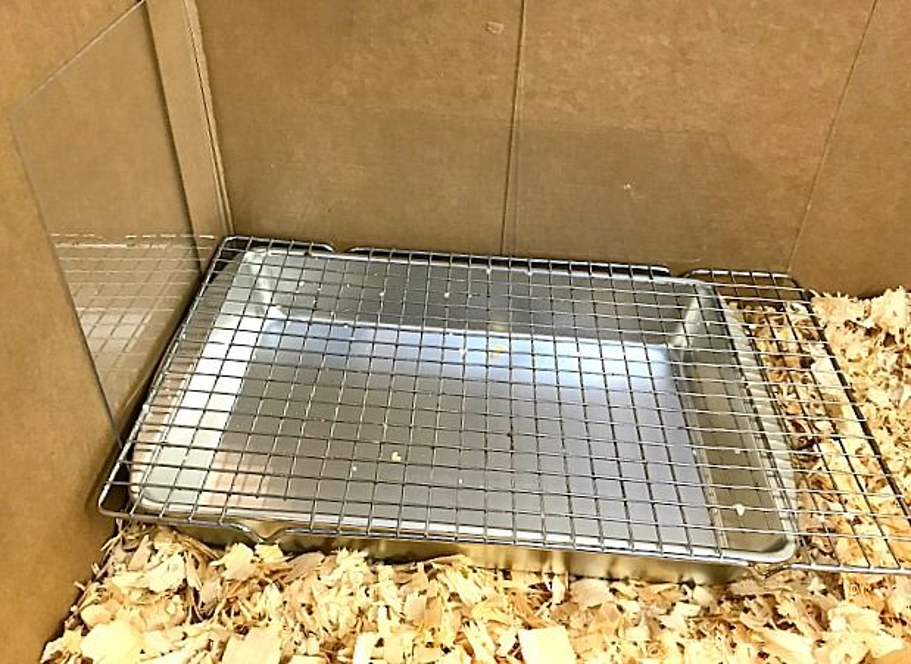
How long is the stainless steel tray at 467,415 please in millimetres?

330mm

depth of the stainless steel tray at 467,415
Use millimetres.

664mm

